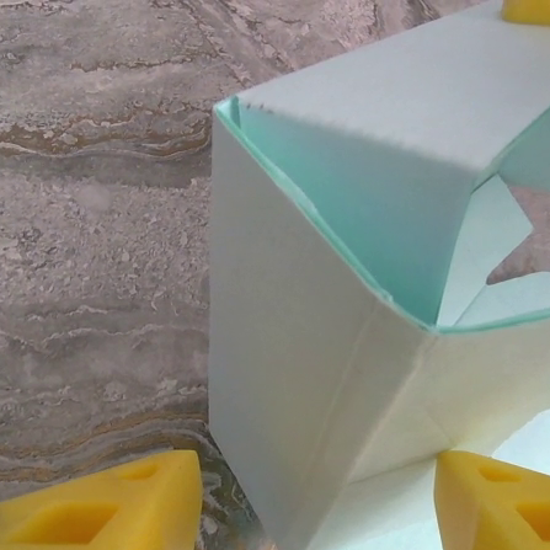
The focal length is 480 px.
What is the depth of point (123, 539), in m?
0.060
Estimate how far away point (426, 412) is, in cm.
7.2
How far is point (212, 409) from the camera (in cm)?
12.9
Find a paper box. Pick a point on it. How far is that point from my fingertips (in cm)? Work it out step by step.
Where the fingertips would meet: at (317, 477), depth ~ 9.3 cm
Paper box: at (367, 353), depth ~ 6.2 cm
Ahead = object depth - fingertip depth = 6.2 - 9.3 = -3.1 cm
Right of the fingertips ~ 0.6 cm
Down from the fingertips ~ -2.8 cm
Straight-line distance = sqrt(ahead**2 + right**2 + down**2) = sqrt((-3.1)**2 + 0.6**2 + (-2.8)**2) = 4.2 cm
